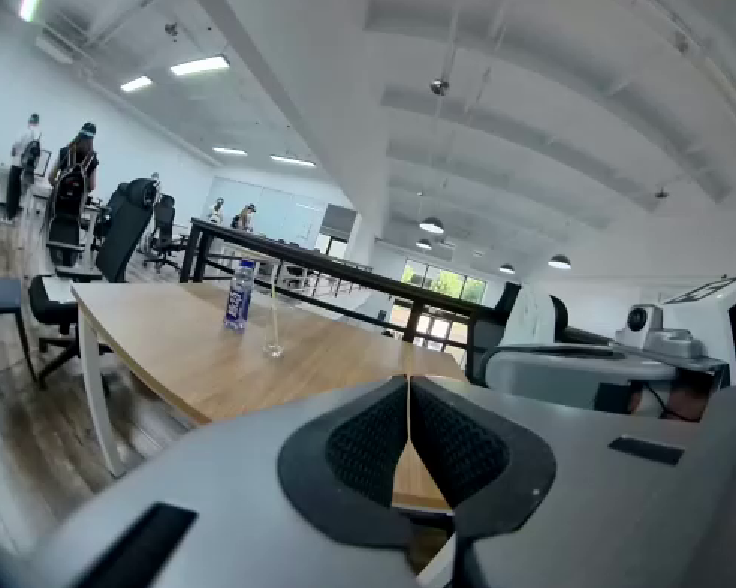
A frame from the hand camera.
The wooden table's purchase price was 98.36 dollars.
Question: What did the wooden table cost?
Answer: The wooden table cost 98.36 dollars.

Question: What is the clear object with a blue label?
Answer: A plastic bottle

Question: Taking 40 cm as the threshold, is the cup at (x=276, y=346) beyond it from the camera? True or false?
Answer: True

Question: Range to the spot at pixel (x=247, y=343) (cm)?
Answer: 63 cm

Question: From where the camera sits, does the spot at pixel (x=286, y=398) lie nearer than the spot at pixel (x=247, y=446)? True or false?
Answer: False

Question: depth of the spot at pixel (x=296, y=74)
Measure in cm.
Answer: 141 cm

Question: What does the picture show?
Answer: A gripper is near a wooden table holding a bottle and a small clear container, in a large white room with office chairs, a black railing and people in the background.

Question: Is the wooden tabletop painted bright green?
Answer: No, the tabletop is a light brown wood color.

